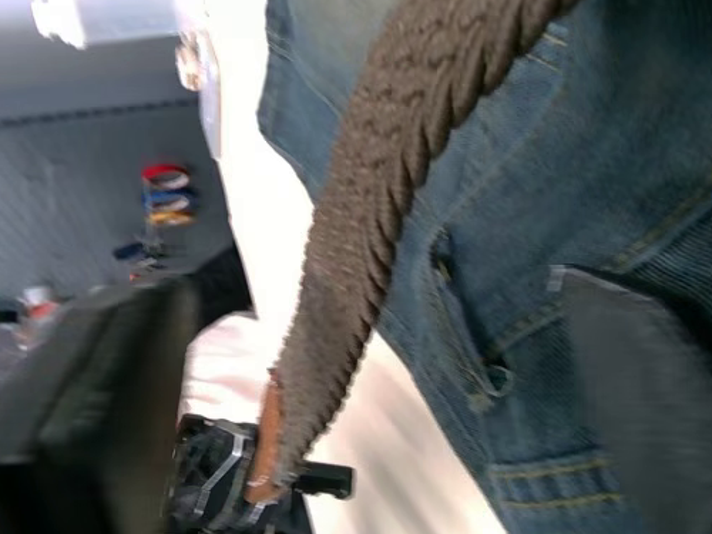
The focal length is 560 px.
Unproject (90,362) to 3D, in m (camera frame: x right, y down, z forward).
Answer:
(-0.031, 0.011, 0.064)

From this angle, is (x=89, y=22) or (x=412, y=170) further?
(x=89, y=22)

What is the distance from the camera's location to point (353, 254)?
89 mm

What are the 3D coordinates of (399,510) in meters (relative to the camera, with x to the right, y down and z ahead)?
(0.028, 0.155, 0.351)

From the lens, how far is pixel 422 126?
0.07 metres

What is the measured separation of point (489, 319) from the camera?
0.16 metres

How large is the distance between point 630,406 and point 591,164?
54 millimetres

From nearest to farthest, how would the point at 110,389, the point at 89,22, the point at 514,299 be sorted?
the point at 110,389 → the point at 514,299 → the point at 89,22

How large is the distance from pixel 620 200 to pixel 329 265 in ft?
0.19

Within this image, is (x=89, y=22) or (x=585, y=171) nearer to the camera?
(x=585, y=171)

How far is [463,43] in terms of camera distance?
0.07 m

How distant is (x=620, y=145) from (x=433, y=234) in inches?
3.34

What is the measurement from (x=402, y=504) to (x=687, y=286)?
0.29 m

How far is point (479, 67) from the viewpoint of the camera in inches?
2.60

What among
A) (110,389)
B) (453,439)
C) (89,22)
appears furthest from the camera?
(89,22)

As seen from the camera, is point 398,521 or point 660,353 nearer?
point 660,353

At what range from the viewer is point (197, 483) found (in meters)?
0.20

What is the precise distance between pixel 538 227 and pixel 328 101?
18.1cm

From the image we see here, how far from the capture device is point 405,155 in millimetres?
75

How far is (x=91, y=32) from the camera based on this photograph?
0.58m

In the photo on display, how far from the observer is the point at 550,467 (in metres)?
0.14

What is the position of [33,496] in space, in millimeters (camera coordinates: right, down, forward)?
(-33, 24, 56)

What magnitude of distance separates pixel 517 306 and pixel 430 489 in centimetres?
18.2
